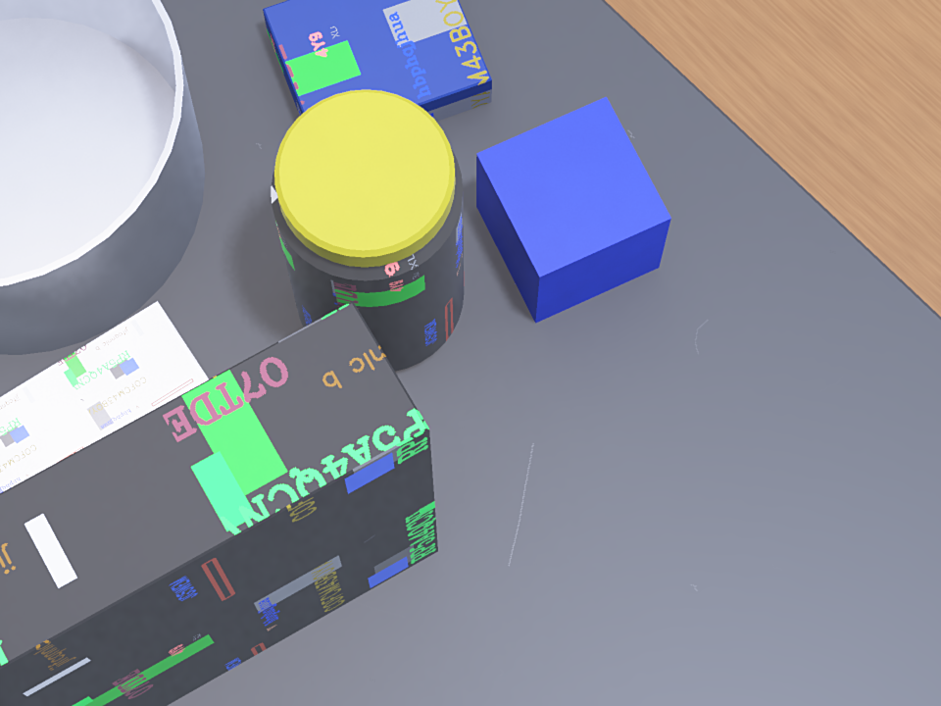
the box at (379, 52) distance from viewpoint:
95 centimeters
the block at (570, 209) to the box at (379, 52) dist:
13 centimeters
the spot at pixel (625, 264) depth beyond the spot at pixel (326, 249):
12 centimeters
